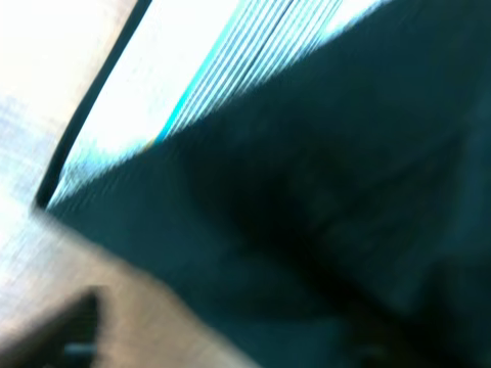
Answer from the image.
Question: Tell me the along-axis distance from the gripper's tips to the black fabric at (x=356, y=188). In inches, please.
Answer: approx. 1.1 inches

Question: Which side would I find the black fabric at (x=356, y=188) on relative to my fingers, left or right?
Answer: right

